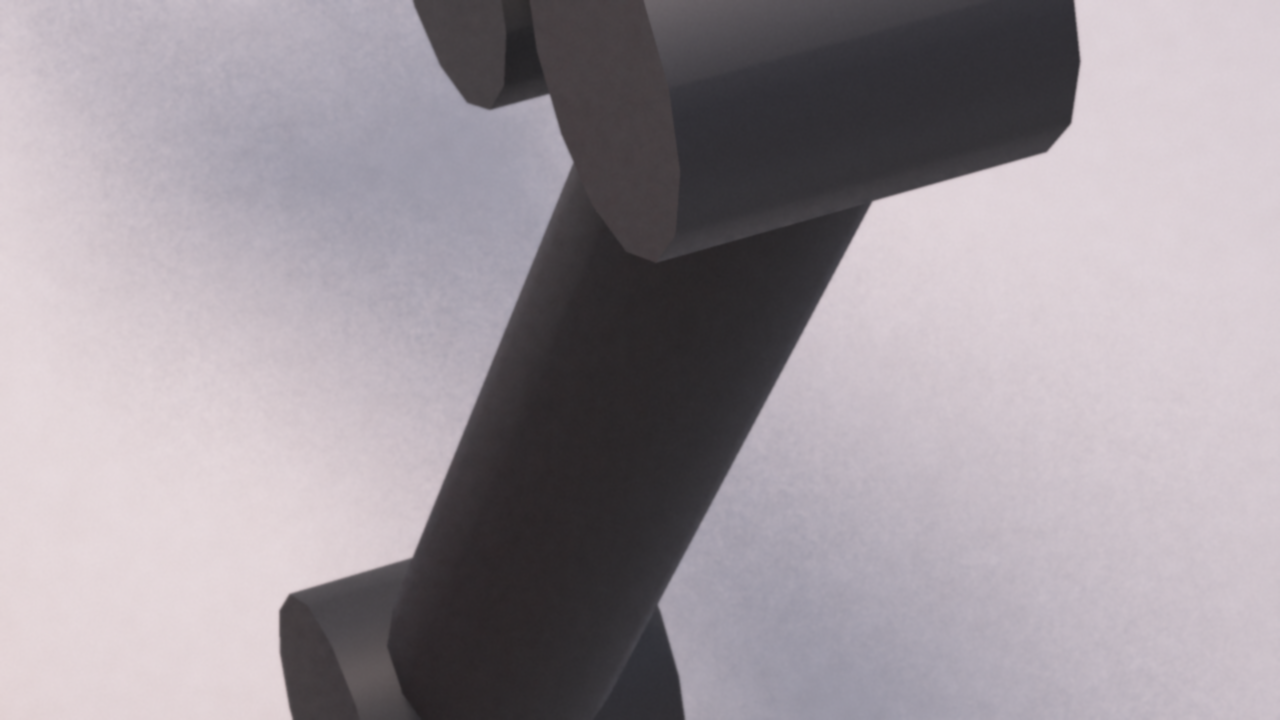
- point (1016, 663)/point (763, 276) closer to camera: point (763, 276)
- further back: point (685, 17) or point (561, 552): point (561, 552)
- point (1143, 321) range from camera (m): 1.72
